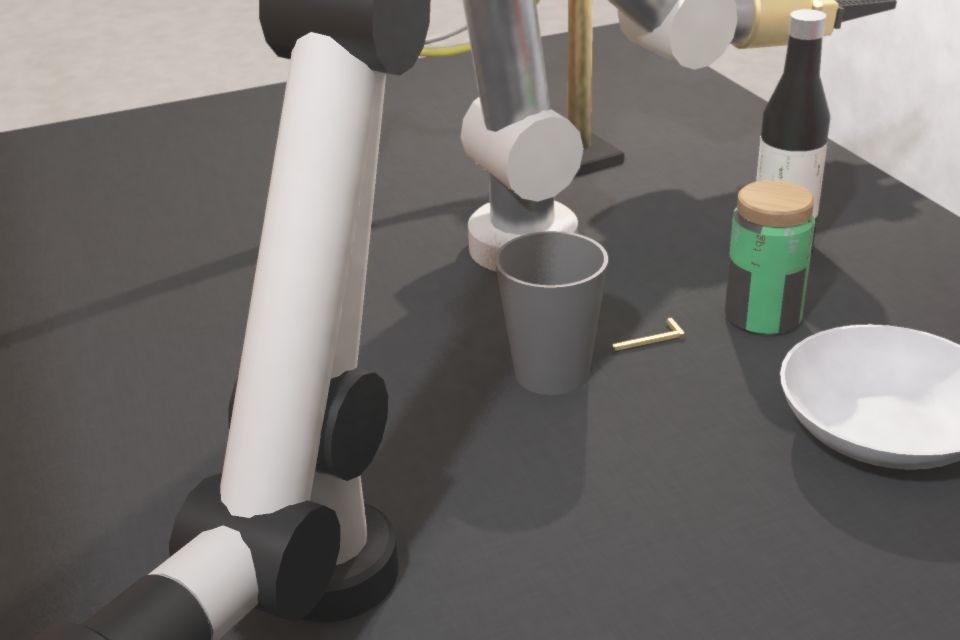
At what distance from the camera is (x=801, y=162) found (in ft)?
3.464

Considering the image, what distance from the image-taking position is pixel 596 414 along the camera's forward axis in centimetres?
92.4

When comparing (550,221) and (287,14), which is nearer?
(287,14)

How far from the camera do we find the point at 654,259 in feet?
3.695

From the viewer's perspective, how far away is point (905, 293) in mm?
1057

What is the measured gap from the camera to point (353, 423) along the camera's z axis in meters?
0.686

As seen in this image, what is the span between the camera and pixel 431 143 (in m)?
1.376

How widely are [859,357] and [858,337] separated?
0.053 ft

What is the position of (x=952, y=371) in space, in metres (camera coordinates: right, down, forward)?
(0.371, 0.040, 0.911)

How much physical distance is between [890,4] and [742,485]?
631mm

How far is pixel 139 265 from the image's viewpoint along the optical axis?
1.155 meters

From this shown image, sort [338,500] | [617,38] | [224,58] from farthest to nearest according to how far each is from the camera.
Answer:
[224,58] → [617,38] → [338,500]

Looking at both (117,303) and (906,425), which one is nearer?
(906,425)

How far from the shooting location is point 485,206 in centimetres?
115.8

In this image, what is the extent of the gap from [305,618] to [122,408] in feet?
0.988

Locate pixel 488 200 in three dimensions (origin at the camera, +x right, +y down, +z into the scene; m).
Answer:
(0.009, -0.128, 1.245)

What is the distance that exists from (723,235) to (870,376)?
0.271 metres
